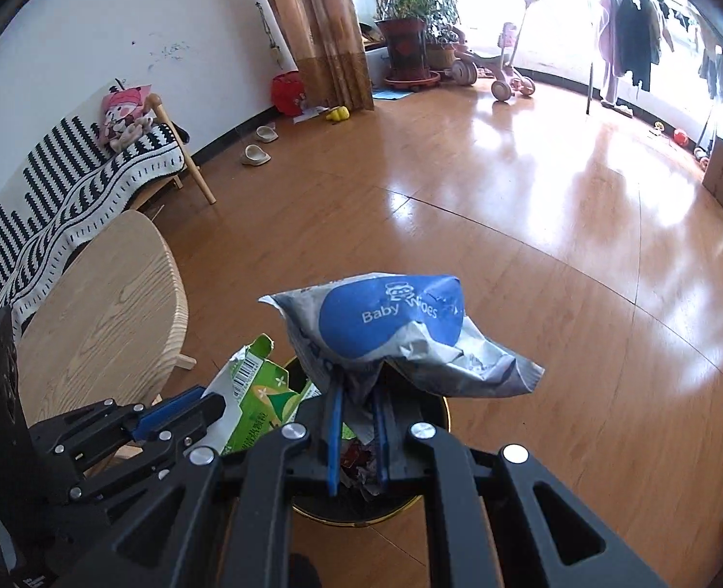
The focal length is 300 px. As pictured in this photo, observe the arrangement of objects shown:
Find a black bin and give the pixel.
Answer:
[445,411]

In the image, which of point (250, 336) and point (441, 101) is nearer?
point (250, 336)

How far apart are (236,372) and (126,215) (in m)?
0.508

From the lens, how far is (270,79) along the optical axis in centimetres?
177.7

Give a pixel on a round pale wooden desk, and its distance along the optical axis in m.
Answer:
[109, 319], 0.254 m

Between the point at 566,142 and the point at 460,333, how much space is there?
63.79 inches

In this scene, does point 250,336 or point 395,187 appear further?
point 395,187

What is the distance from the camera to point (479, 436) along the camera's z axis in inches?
19.78

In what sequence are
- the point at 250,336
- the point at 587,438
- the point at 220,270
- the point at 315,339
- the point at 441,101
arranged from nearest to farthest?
1. the point at 315,339
2. the point at 587,438
3. the point at 250,336
4. the point at 220,270
5. the point at 441,101

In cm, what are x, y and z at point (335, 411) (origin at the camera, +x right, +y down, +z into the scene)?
(-0.8, 3.6, 8.7)

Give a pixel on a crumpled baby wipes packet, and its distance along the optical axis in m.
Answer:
(394, 334), 0.104 m

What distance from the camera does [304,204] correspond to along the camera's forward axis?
1.083 meters

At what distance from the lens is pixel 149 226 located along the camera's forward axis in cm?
36.3

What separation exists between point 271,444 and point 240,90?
2368mm

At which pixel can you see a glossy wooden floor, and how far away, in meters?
(525,217), 0.829 meters

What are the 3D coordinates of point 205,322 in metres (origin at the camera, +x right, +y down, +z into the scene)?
(-0.481, 0.085, 0.825)

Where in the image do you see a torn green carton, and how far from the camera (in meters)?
(254,387), 0.186 meters

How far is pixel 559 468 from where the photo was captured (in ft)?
1.359

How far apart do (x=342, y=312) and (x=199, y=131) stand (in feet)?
7.197

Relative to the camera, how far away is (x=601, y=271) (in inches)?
25.74

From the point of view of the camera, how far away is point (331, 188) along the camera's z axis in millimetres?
1114

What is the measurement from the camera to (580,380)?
0.508 m

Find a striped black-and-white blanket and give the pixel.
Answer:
[65,194]
